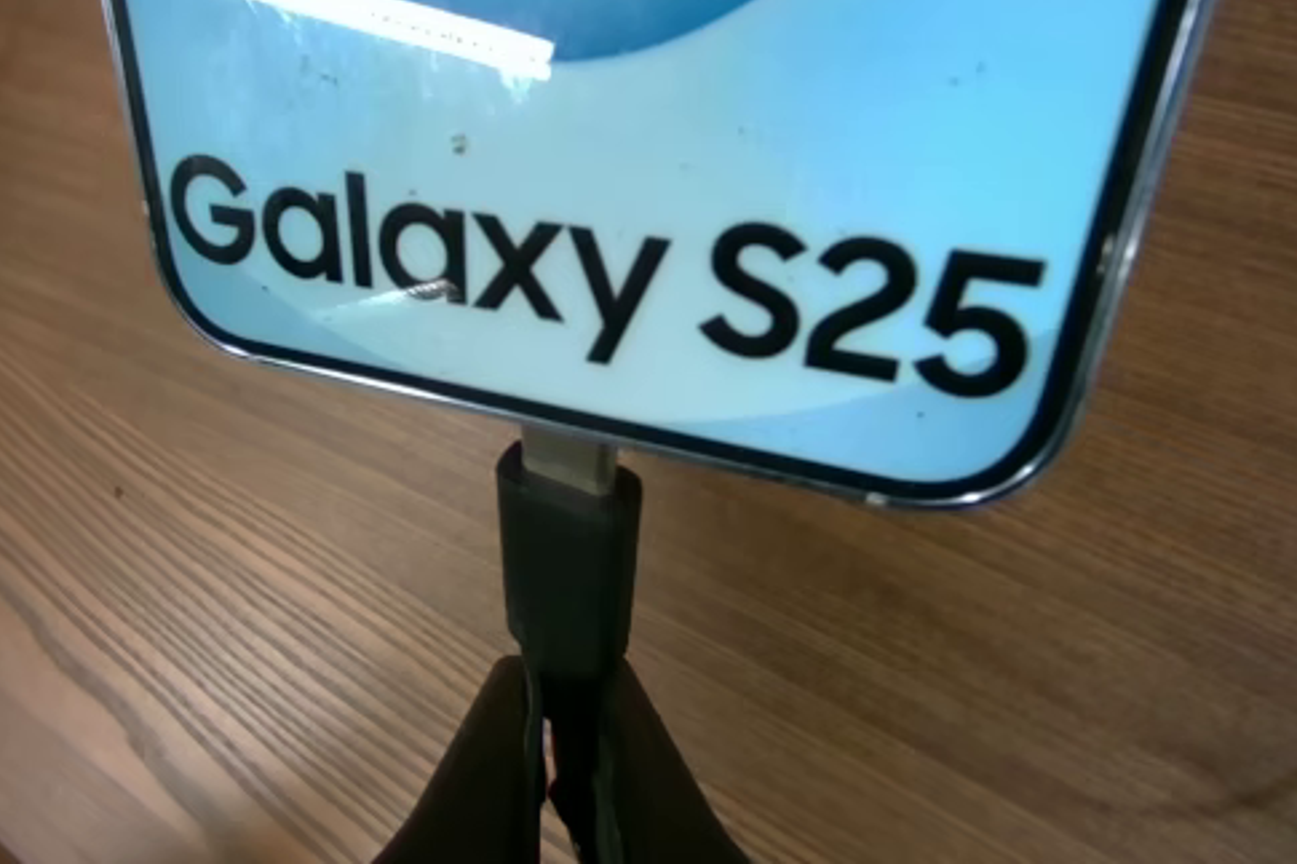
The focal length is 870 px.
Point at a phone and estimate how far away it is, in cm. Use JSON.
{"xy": [664, 177], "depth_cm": 5.2}
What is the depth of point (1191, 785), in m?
0.26
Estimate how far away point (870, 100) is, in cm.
4.7
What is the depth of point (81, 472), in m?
0.43
